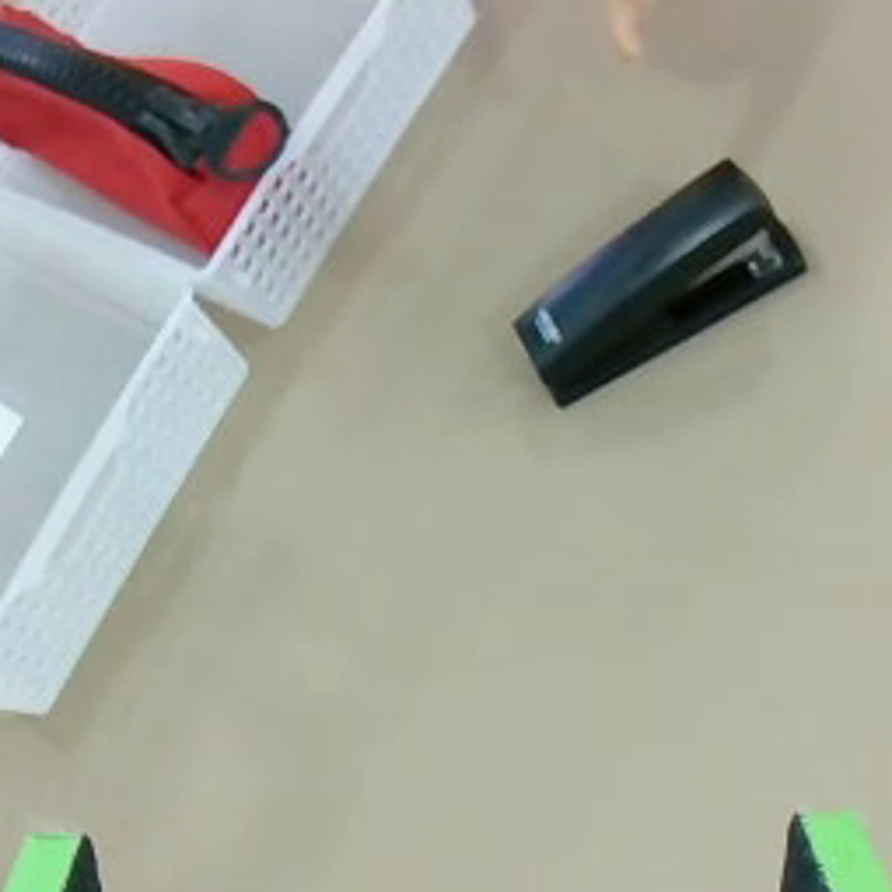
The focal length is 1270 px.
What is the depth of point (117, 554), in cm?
56.8
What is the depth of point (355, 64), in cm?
54.2
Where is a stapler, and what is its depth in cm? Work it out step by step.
Location: (666, 281)
Endpoints: (537, 366), (770, 211)
Size in the image = √((770 - 537)² + (366 - 211)²) = 280 px
Real size ≈ 11.0 cm
Depth = focal length · real size / size in the image = 1270 · 11.0 / 280 = 49.9 cm
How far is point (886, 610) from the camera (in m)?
0.447
